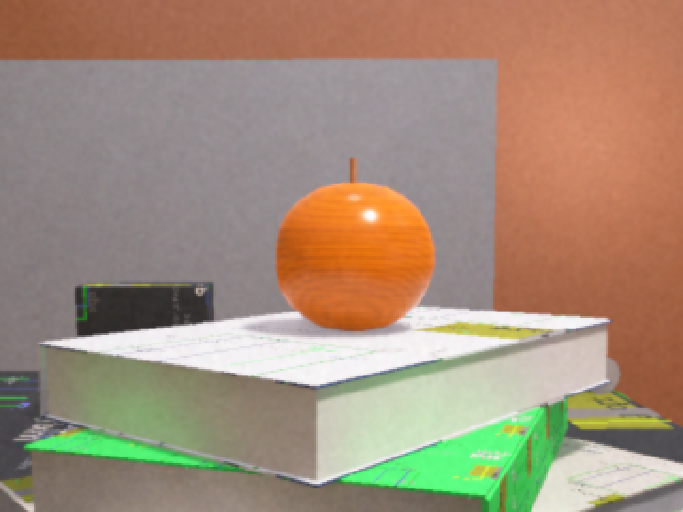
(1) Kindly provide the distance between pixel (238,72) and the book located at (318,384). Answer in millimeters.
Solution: 875 millimetres
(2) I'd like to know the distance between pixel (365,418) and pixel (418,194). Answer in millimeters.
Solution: 836 millimetres
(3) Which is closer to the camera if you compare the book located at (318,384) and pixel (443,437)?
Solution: the book located at (318,384)
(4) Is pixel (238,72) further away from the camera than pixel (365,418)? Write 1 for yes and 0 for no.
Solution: 1
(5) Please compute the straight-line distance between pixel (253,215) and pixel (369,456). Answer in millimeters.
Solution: 830 millimetres
